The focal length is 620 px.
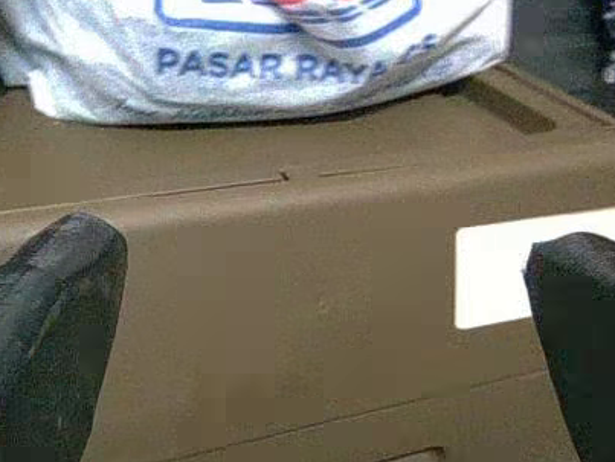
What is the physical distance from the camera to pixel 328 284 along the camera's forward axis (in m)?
0.278

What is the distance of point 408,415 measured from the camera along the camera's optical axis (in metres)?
0.313

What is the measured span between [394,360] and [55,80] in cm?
24.7

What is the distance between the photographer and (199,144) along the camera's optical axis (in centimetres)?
33.6

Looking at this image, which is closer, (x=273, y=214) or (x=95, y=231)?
(x=95, y=231)

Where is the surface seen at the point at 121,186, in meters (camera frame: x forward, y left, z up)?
(0.282, 0.086, 0.020)

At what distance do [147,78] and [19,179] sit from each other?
0.088 meters

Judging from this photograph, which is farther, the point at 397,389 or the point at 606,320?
the point at 397,389

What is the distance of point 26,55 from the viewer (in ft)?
1.221

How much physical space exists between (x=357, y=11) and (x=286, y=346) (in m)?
0.179

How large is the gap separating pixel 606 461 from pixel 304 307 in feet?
0.654

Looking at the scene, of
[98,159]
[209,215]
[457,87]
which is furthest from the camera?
[457,87]

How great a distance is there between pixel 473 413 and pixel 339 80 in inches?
7.67

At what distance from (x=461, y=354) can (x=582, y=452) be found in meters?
0.227

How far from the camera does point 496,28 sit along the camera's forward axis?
39.8 centimetres

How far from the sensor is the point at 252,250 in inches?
10.38

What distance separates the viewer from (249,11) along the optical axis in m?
0.330

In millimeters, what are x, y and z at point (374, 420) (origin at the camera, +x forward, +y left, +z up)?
(307, -32, -93)

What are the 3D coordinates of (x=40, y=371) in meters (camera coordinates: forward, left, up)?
(0.065, 0.028, -0.015)

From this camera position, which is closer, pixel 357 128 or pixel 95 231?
pixel 95 231

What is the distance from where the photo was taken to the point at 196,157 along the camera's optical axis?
319 millimetres

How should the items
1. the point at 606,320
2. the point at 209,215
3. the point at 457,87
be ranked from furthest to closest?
the point at 457,87 → the point at 209,215 → the point at 606,320

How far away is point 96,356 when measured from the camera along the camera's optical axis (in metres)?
0.084
